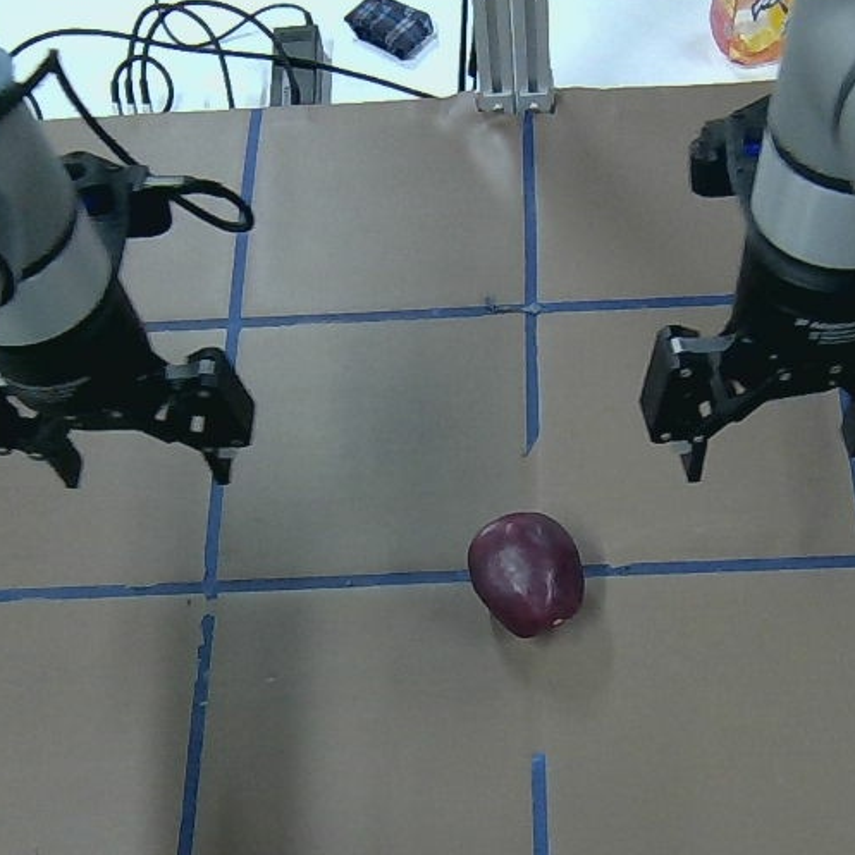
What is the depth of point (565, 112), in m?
1.056
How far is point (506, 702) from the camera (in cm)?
84.3
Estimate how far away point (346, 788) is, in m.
0.827
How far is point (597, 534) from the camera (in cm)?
89.6
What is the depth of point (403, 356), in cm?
97.6
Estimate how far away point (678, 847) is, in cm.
79.6
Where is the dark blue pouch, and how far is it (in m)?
(393, 28), 1.209 m
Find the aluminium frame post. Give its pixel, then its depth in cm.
(510, 12), 97.7 cm
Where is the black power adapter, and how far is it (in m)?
(301, 69), 1.172 m
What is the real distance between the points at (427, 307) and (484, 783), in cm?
40.5
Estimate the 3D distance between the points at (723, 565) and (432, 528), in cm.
21.7
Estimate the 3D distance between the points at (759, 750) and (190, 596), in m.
0.429
